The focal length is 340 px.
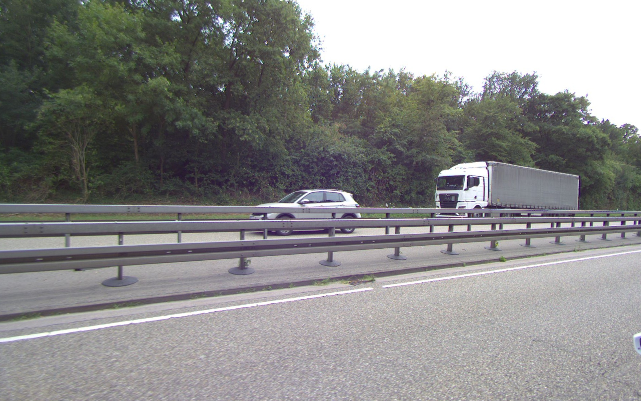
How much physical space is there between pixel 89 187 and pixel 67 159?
2.00 m

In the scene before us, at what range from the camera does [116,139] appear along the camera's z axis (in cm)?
2300

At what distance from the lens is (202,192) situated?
23223 mm

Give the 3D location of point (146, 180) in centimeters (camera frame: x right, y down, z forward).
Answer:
(-1083, -122, 2108)

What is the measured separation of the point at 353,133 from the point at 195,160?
659 inches

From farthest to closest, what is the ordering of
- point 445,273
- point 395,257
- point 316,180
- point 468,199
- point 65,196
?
point 316,180, point 468,199, point 65,196, point 395,257, point 445,273

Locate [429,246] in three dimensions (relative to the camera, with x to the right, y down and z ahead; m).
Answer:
(3.16, 1.29, 9.80)

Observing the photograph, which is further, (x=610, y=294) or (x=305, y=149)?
(x=305, y=149)

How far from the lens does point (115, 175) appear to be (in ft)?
65.5

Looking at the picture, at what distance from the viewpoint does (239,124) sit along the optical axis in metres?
20.1

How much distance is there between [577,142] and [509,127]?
442 inches

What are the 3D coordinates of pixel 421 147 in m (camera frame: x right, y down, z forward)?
(9.57, -4.83, 32.00)

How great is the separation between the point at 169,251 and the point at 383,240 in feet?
15.0

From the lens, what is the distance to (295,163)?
27.7 meters

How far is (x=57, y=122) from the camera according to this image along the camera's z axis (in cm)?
1861

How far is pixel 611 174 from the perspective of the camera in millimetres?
57852

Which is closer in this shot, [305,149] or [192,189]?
[192,189]

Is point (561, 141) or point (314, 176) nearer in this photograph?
point (314, 176)

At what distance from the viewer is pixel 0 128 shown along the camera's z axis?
19.2 meters

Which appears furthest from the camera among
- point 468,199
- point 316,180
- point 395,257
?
point 316,180

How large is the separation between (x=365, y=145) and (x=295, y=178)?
31.8 ft

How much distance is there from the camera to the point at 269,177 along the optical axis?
28485 mm

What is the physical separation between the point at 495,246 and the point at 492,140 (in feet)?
106
